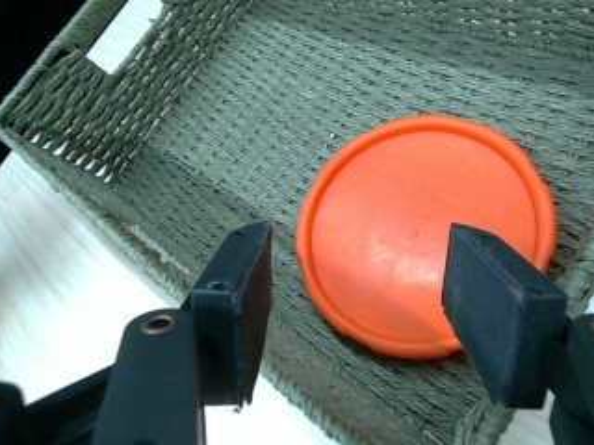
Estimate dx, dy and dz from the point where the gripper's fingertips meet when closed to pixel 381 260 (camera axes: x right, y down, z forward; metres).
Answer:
(0.035, 0.016, 0.125)

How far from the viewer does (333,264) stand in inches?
9.78

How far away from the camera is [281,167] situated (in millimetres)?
326

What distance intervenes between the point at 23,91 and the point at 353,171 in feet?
0.861

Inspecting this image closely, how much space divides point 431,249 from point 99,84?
307mm

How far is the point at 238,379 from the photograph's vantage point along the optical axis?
0.246 ft

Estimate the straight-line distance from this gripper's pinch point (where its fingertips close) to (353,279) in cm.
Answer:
13.2

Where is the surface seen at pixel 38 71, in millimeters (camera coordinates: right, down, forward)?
(-199, -117, 320)

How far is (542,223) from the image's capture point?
202 mm

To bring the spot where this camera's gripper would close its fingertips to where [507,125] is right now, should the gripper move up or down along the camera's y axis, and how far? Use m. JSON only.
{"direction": "up", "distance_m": 0.070}

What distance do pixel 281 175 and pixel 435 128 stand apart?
0.411ft

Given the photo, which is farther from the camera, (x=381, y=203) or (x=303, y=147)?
(x=303, y=147)

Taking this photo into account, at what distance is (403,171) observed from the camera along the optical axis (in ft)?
0.822

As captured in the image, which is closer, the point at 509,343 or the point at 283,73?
the point at 509,343

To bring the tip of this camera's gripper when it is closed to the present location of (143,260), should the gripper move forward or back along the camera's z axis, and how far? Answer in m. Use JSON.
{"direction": "forward", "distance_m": 0.077}

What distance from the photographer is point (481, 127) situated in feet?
0.771

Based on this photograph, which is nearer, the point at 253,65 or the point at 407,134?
the point at 407,134

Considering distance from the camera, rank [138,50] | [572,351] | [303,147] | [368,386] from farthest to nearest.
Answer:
[138,50] > [303,147] > [368,386] > [572,351]

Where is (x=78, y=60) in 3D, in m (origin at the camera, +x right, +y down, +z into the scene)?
(-0.176, -0.132, 0.335)

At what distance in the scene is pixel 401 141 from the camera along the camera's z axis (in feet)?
0.852

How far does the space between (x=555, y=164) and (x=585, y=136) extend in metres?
0.024

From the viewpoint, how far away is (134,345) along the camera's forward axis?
65 millimetres

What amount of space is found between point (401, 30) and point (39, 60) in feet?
0.934

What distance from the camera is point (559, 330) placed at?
0.220ft

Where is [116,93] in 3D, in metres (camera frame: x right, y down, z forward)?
(-0.160, -0.114, 0.366)

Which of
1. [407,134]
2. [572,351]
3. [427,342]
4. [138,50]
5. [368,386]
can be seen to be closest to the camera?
[572,351]

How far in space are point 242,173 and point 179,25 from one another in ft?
0.519
